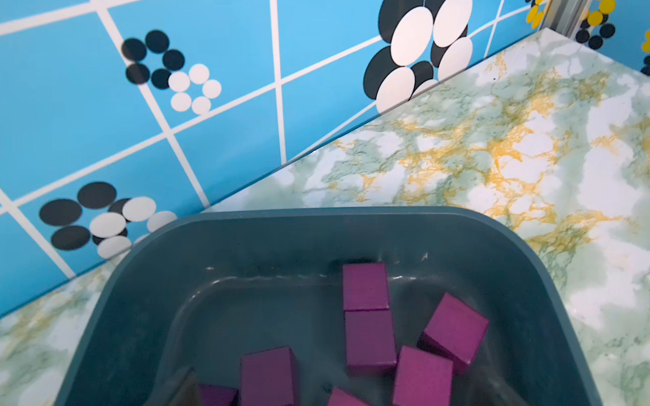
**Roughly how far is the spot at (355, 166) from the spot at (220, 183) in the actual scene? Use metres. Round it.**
About 0.13 m apart.

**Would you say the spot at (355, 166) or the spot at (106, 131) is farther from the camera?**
The spot at (355, 166) is more distant.

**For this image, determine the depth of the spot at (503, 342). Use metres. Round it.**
The camera is 0.22 m from the spot at (503, 342).

